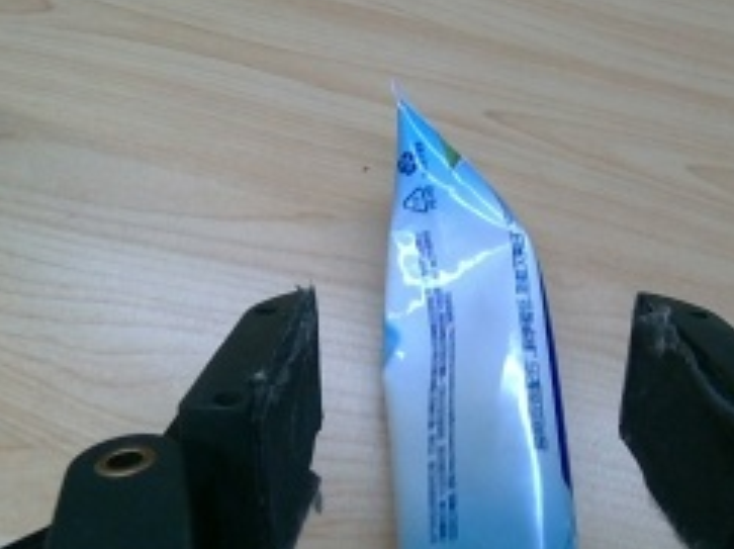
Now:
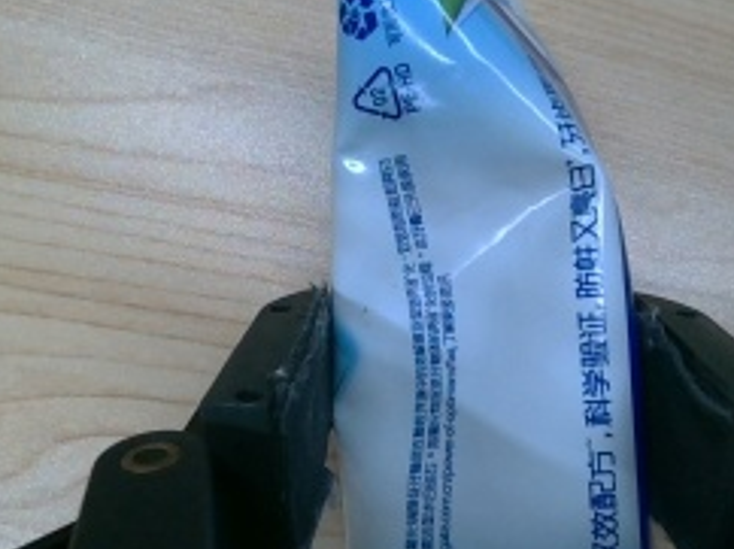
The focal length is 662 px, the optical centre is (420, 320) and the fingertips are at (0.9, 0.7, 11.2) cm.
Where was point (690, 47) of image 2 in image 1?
[582, 204]
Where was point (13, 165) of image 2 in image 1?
[188, 250]
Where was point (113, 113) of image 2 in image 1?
[248, 225]
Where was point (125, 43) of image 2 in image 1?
[257, 190]
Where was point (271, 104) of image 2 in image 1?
[340, 225]
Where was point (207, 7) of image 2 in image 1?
[306, 173]
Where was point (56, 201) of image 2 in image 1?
[213, 270]
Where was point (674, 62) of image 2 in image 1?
[574, 211]
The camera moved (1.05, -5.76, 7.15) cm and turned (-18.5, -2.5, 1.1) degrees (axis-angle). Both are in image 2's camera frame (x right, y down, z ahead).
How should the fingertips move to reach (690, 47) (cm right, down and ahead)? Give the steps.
Match in image 1: (582, 204)
Lens distortion: small
Without the rotation = (582, 204) rotated by (18.5, 2.5, -1.1) degrees = (630, -46)
Disparity in y = -46 - 47 = -93 px
Pixels from centre = -46 - 320 = -366 px
Depth = (focal length × move down - pixels from centre × move ahead) / disparity = (662 × (-5.76) - (-366) × 7.15) / (-93) = (-3813.12 - (-2616.9)) / (-93) = -1196.22 / (-93) = 12.9 cm
Right of the camera = (x - centre x) × depth / focal length = (690 - 420) × 12.9 / 662 = 5.3 cm
Down from the camera = (y - centre y) × depth / focal length = (47 - 320) × 12.9 / 662 = -5.3 cm
From the fingertips = (right, down, depth) - fingertips = (5.3, -5.3, 12.9) - (0.9, 0.7, 11.2) = (4.4, -6.0, 1.7) cm
Is that point where the fingertips would close? no
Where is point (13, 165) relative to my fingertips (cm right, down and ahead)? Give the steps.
Match in image 1: (188, 250)
Lens distortion: small
Without the rotation = (188, 250) rotated by (18.5, 2.5, -1.1) degrees = (197, 26)
Disparity in x = 197 - 13 = 184 px
Pixels from centre = 197 - 420 = -223 px
Depth = (focal length × move right - pixels from centre × move ahead) / disparity = (662 × 1.05 - (-223) × 7.15) / 184 = (695.1 - (-1594.45)) / 184 = 2289.55 / 184 = 12.4 cm
Right of the camera = (x - centre x) × depth / focal length = (13 - 420) × 12.4 / 662 = -7.6 cm
Down from the camera = (y - centre y) × depth / focal length = (165 - 320) × 12.4 / 662 = -2.9 cm
From the fingertips = (right, down, depth) - fingertips = (-7.6, -2.9, 12.4) - (0.9, 0.7, 11.2) = (-8.5, -3.6, 1.2) cm
Is that point where the fingertips would close? no
